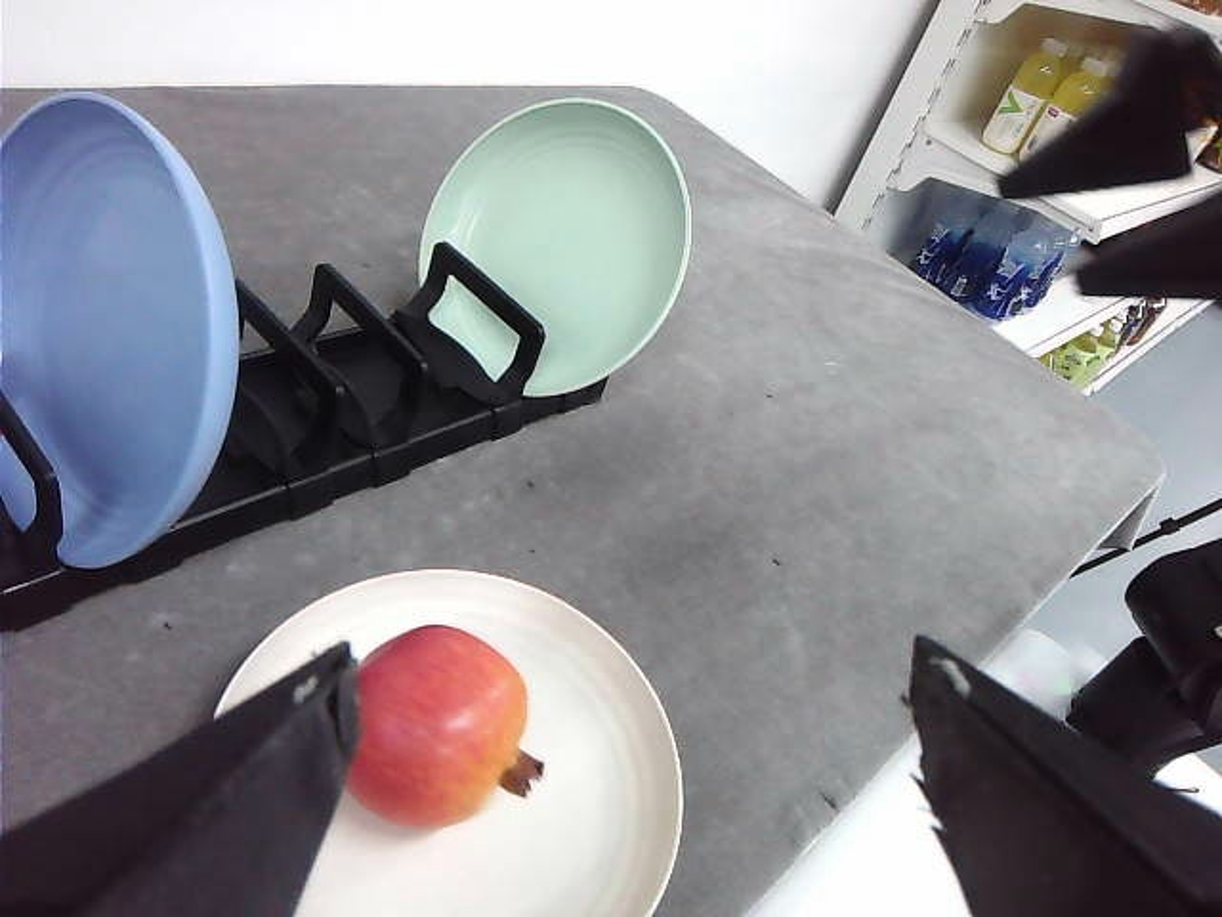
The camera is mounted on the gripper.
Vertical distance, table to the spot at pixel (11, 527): 2.3 cm
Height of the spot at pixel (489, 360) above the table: 2.5 cm
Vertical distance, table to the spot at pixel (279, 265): 0.0 cm
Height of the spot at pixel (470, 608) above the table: 1.5 cm
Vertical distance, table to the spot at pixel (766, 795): 0.0 cm
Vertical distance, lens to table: 38.0 cm
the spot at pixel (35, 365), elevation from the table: 5.0 cm
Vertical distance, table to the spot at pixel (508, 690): 5.8 cm
